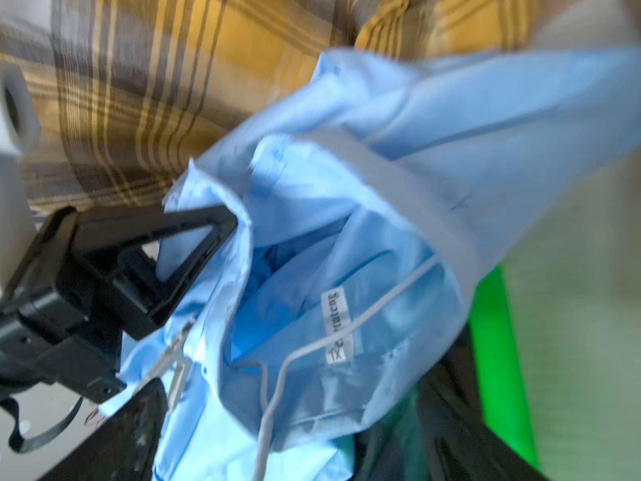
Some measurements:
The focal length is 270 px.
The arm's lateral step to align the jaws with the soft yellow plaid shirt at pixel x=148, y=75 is 4.3 inches left.
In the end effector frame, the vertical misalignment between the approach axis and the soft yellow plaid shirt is 3.9 inches up.
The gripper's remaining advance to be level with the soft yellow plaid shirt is 6.7 inches.
